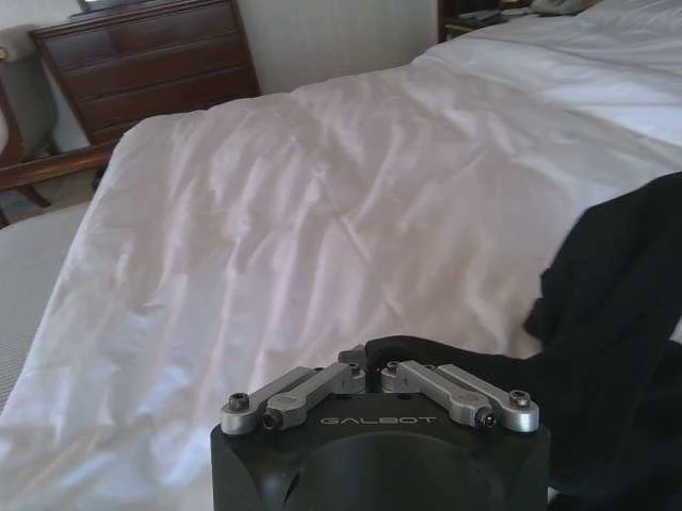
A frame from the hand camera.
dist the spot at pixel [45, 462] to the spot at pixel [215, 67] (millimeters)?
Somewhere around 2726 millimeters.
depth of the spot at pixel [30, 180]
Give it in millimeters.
The depth is 1334 millimeters.
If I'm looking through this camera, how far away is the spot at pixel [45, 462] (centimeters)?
I'd estimate 39.0 centimeters.
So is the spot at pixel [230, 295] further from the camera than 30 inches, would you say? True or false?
False.
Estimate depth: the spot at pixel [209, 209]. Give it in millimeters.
Roughly 811 millimeters.
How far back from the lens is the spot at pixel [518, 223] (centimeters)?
It's 63.7 centimeters away.
